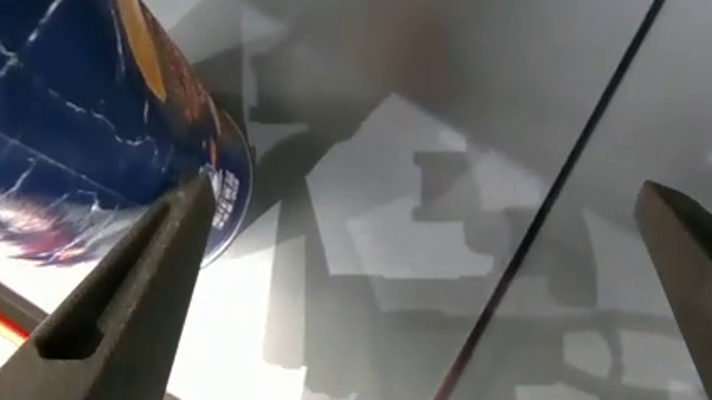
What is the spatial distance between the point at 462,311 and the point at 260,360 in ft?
0.238

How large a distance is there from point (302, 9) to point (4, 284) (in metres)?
0.149

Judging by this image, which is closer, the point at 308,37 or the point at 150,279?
the point at 150,279

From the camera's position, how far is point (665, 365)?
193 millimetres

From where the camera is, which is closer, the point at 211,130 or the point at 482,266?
the point at 211,130

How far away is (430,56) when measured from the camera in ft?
0.743

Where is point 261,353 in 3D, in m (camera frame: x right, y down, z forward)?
(-0.032, 0.053, 0.192)

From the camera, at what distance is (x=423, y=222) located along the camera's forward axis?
206 millimetres

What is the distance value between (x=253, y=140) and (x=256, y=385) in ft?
0.294

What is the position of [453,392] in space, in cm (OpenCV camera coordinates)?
(3.4, 6.7, 18.9)

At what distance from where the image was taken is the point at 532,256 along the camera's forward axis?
20.4cm

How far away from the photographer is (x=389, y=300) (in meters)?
0.198

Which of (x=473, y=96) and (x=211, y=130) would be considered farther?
(x=473, y=96)

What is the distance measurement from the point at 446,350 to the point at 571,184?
8.1 cm

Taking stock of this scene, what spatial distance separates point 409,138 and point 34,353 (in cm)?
15.9

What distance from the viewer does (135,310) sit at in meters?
0.087

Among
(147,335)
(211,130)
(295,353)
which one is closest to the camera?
(147,335)

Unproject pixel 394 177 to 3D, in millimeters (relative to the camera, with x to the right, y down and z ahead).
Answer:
(15, -9, 211)

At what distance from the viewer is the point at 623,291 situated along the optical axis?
20.0cm

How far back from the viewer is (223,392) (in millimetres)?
188

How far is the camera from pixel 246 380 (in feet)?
0.620

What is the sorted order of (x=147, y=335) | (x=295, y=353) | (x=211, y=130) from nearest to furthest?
(x=147, y=335) < (x=211, y=130) < (x=295, y=353)

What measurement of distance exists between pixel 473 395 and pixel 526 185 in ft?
0.266
